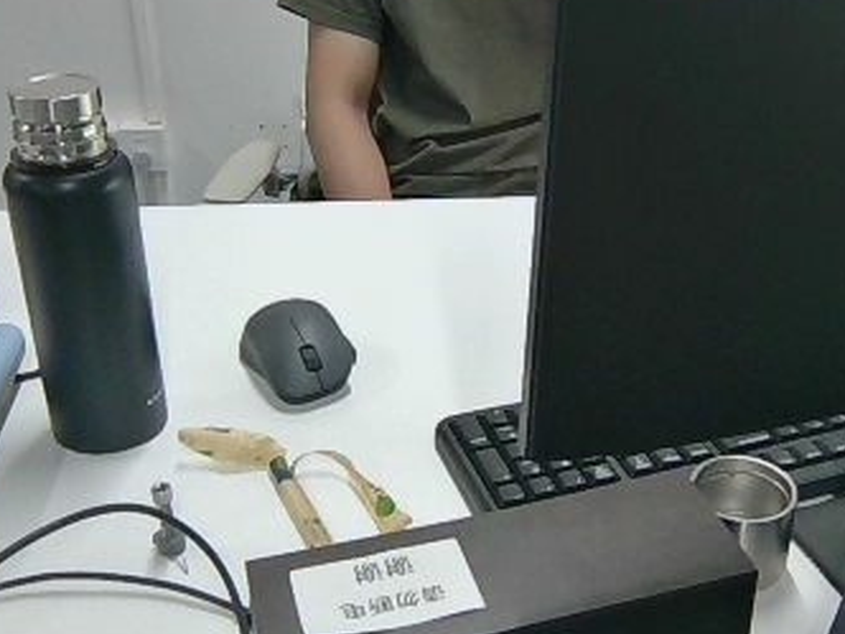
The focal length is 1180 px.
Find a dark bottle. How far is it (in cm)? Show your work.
Position in the image: (67, 179)
Edges: (49, 74), (117, 448)
Size in pixels = √((117 − 49)² + (448 − 74)²) = 380 px
Actual size ≈ 23.0 cm
Depth = focal length × actual size ÷ size in pixels = 1180 × 23.0 ÷ 380 = 71.4 cm
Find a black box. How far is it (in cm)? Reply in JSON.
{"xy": [617, 586], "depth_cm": 53.8}
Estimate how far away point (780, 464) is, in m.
0.699
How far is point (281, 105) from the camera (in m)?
2.285
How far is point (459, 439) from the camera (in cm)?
72.4
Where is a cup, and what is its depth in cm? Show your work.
Position in the image: (747, 490)
Edges: (727, 457), (788, 553)
Size in pixels = √((788 − 727)² + (553 − 457)²) = 114 px
Actual size ≈ 6.0 cm
Depth = focal length × actual size ÷ size in pixels = 1180 × 6.0 ÷ 114 = 62.1 cm
